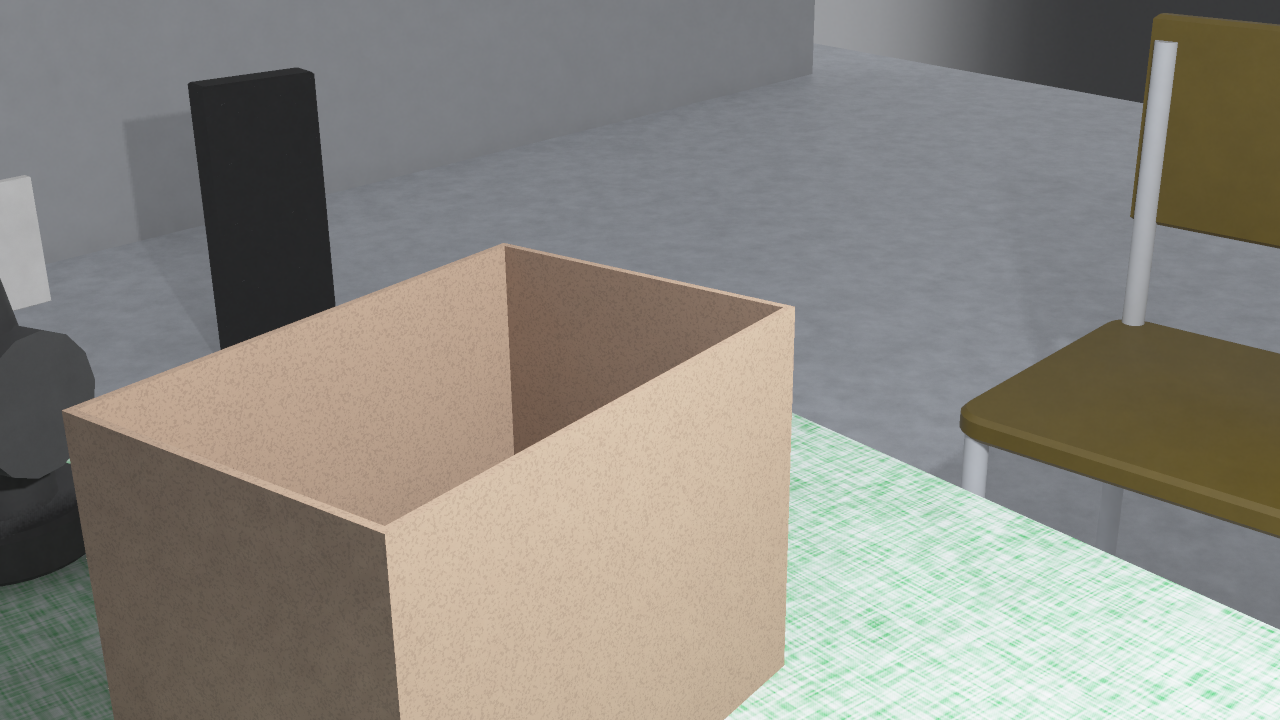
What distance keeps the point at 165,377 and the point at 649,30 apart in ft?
14.900

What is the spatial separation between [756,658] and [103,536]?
35.4cm

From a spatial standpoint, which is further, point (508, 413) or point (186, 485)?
point (508, 413)

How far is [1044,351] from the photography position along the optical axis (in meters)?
3.064

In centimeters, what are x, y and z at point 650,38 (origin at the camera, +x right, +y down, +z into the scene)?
(3.6, -110.7, 509.7)

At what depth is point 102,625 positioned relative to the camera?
2.282 feet

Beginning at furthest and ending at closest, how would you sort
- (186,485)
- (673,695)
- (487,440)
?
(487,440) > (673,695) > (186,485)

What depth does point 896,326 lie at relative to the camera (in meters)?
3.209

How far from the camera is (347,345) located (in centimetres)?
78.7

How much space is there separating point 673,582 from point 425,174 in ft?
12.591

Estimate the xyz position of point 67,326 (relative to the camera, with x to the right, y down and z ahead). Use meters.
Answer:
(-1.261, -0.074, 3.261)

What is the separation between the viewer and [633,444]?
26.52 inches

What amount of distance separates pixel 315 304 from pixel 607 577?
245.8 centimetres

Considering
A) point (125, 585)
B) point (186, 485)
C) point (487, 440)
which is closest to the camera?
point (186, 485)

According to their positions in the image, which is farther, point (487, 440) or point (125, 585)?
point (487, 440)

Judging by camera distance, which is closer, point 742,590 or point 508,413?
point 742,590

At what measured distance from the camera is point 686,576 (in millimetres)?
739

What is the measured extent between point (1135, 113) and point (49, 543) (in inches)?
187.67

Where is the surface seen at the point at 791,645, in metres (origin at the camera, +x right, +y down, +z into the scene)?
(0.089, 0.169, 0.874)

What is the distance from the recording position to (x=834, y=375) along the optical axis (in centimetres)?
295.5

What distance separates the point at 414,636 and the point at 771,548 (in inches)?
11.19

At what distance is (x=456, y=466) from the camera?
0.883 metres

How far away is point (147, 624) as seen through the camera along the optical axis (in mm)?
671
